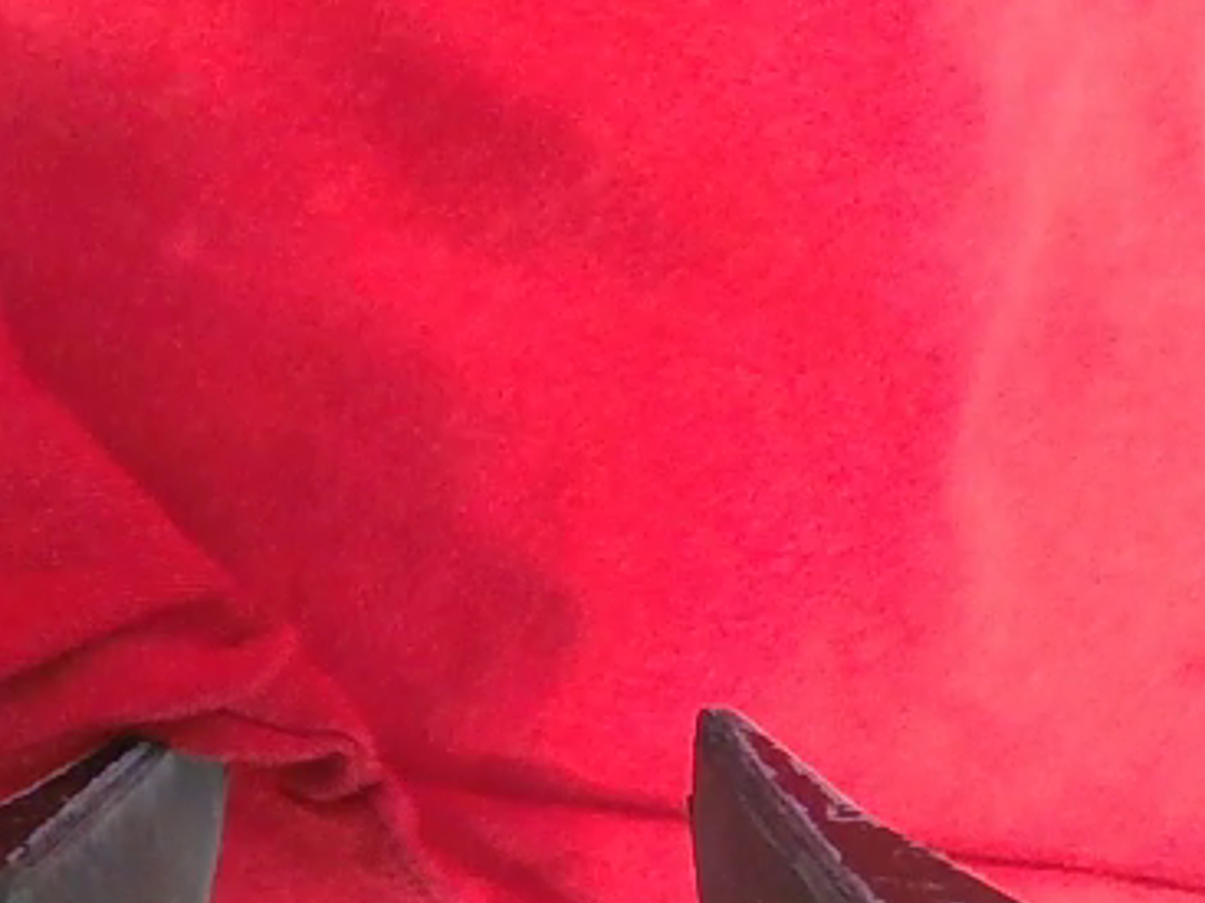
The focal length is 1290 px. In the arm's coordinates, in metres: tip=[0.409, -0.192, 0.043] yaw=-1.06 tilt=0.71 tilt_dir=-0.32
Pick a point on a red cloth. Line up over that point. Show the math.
Red cloth: at (375, 293)
Going straight down, the gripper lands at: (361, 645)
Error right in the image ≈ 0.002 m
Error up in the image ≈ 0.047 m
Image right, in the arm's axes = (cos(yaw), sin(yaw)) = (cos(-1.06), sin(-1.06)) = (0.489, -0.872)
Image up, in the arm's axes = (-sin(yaw), cos(yaw)) = (0.872, 0.489)
Move = error right · image right + error up · image up = 0.002 · (0.489, -0.872) + 0.047 · (0.872, 0.489) = (0.042, 0.021) m
Target = tip + move = (0.409, -0.192) + (0.042, 0.021) = (0.451, -0.171) m
Length of the move = √(0.042² + 0.021²) = 0.047 m
Lined up before moving (within 0.02 m)? 0.047 ≥ 0.02, so no
